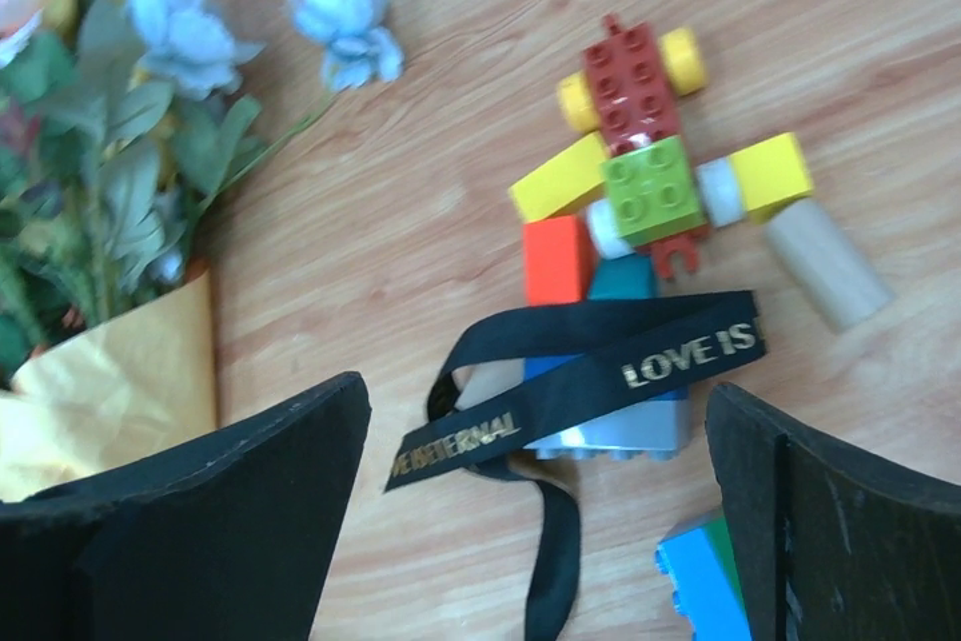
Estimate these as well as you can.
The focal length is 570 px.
**Question:** Bucketing x into two bins where bin 0 is the left half, which does the black strap near (660, 343) fall in, column 0 or column 1?
**Answer:** Column 1.

**Question:** Poking the paper near (112, 399) so it moves away from the image's vertical centre line: right or left side?
**Answer:** Right.

**Question:** Cropping away the half of the image without the part of the paper near (112, 399), which half would be kept, left or right?
**Answer:** Left.

